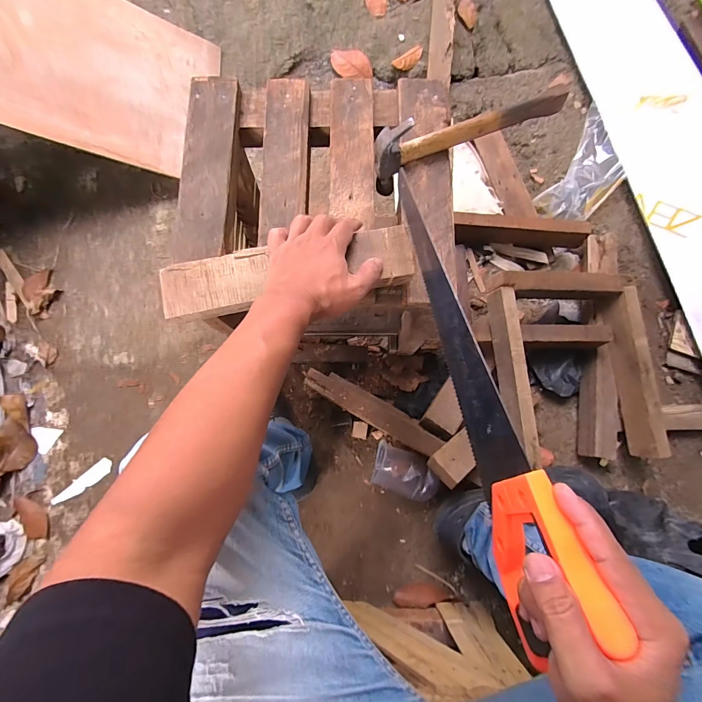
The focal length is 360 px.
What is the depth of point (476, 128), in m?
0.43
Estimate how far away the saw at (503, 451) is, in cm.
30.6
